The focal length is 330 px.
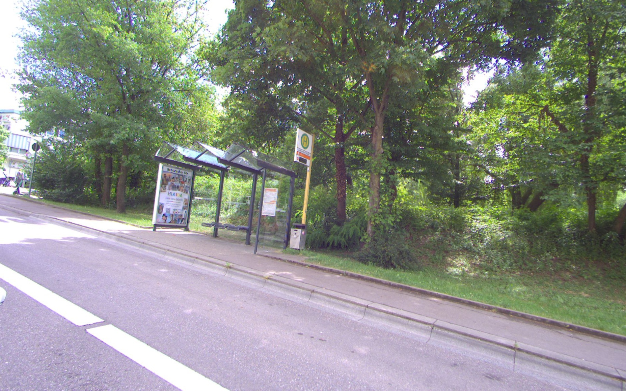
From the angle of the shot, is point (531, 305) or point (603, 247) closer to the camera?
point (531, 305)

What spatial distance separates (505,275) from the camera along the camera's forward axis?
9.69 metres

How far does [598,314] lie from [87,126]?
1703 cm

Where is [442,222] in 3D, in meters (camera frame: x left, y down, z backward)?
(-5.31, 1.08, -13.52)

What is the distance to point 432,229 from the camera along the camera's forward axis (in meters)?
13.3

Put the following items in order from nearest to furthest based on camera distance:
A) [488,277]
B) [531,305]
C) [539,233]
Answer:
[531,305] < [488,277] < [539,233]

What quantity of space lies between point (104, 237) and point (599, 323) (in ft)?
36.8

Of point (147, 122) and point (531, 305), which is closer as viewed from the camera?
point (531, 305)

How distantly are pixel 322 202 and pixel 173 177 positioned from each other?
6.31 m

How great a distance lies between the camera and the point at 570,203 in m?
8.07

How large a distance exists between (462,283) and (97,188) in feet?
67.7

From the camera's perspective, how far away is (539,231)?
12086 mm

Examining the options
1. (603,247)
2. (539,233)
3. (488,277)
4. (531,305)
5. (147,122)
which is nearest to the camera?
(531,305)

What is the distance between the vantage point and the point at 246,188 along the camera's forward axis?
63.7ft

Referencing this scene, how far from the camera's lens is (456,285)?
8.15m

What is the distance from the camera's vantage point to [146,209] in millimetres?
19985

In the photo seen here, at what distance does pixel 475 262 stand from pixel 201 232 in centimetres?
1049

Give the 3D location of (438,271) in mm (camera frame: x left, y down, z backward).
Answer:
(-3849, 2259, -10080)

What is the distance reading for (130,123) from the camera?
14.1 metres

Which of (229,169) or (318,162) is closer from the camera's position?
(229,169)

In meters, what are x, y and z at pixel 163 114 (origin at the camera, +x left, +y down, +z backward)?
(8.45, -4.43, -19.14)

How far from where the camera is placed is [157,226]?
11.3m

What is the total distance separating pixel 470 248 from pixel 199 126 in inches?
707
